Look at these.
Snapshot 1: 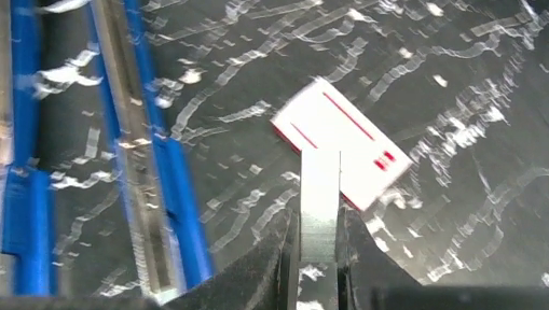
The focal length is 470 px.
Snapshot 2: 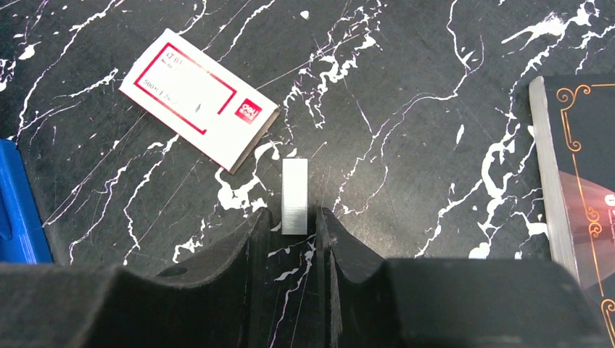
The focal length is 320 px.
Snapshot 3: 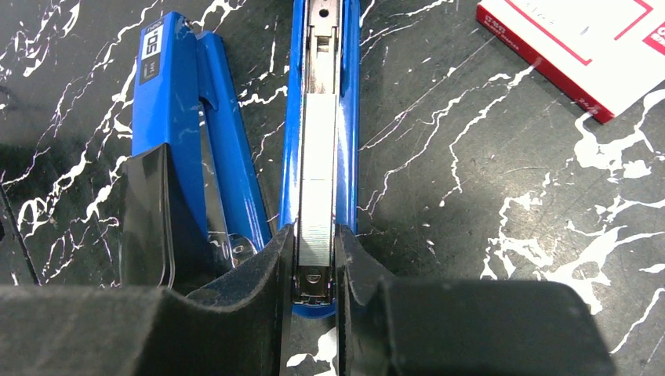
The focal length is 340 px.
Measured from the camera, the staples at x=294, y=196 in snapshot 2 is 15 cm away.
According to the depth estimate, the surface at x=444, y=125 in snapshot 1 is 26 cm from the camera.
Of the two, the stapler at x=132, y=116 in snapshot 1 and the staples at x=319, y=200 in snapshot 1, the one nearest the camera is the staples.
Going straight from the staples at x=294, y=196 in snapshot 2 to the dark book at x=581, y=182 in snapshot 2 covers 13 cm.
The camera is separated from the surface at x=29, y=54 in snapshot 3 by 27 cm.
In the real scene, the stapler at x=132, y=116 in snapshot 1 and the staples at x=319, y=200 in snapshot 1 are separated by 14 cm, point to point.
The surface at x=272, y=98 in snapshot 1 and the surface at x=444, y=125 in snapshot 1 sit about 10 cm from each other.
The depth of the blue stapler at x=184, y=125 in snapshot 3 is 15 cm.
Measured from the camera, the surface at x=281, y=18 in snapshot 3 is 19 cm away.
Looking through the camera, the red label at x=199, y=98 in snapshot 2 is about 15 cm away.
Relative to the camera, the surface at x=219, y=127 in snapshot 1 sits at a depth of 27 cm.
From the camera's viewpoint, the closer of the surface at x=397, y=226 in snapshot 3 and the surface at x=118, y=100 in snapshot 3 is the surface at x=397, y=226 in snapshot 3.
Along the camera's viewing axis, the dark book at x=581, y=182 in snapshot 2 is 15 cm out.
